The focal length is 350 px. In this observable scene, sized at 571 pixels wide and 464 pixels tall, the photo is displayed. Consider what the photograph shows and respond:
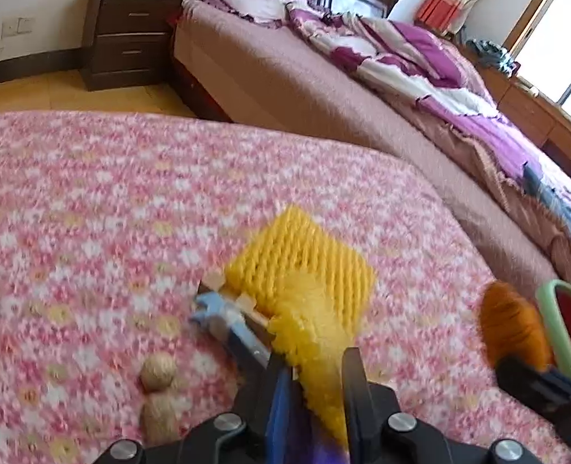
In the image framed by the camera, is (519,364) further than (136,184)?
No

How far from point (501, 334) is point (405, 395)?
0.073 m

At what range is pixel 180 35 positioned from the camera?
1.381 m

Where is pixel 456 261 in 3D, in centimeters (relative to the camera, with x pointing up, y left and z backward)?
(-2.7, -16.4, -30.6)

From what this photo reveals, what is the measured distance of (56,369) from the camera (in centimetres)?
12.8

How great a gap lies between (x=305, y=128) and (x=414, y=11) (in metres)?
2.826

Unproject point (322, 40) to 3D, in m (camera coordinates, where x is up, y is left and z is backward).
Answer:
(0.819, -0.136, -1.317)

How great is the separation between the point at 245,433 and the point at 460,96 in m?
1.776

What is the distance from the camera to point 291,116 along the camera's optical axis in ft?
3.267

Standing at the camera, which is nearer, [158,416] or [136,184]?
[158,416]

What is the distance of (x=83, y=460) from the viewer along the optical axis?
0.343ft

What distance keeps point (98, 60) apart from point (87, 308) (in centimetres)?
161.3

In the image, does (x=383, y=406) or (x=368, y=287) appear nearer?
(x=383, y=406)

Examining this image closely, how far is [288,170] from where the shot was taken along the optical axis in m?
0.308

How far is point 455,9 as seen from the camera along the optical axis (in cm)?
258.3

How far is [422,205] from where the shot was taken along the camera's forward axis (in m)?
0.362

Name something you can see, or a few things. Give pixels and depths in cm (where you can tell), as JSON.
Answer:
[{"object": "yellow foam net", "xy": [310, 352]}, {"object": "pink floral cloth", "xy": [43, 233], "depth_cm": 17.7}]

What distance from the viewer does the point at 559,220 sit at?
24.73 inches
